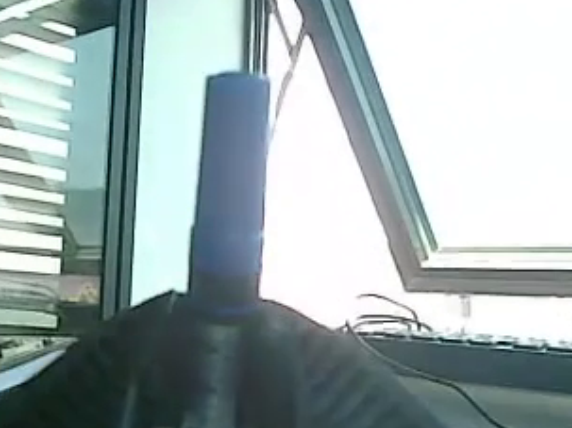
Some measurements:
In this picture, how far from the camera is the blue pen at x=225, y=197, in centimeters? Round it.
Depth: 12 centimeters.
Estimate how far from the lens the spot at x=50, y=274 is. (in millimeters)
Estimated at 786 millimeters.
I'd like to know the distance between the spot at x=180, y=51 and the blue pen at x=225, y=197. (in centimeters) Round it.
~72 centimeters
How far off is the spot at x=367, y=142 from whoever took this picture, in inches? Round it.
36 inches.
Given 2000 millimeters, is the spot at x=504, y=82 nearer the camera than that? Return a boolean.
True
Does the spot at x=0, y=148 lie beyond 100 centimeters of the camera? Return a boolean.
False
